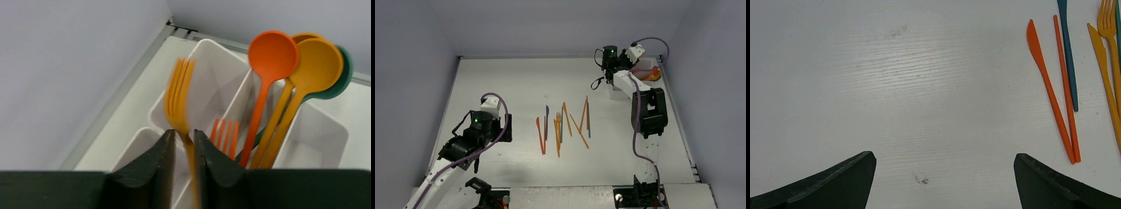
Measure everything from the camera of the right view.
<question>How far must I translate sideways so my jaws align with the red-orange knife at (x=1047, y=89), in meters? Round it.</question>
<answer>My estimate is 0.12 m right.</answer>
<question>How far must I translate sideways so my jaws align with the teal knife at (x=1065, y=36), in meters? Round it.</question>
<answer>My estimate is 0.14 m right.</answer>
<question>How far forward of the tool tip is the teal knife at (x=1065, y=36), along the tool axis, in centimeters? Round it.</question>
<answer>About 21 cm.</answer>
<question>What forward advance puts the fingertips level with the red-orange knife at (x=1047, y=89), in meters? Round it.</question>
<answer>Roughly 0.15 m.</answer>
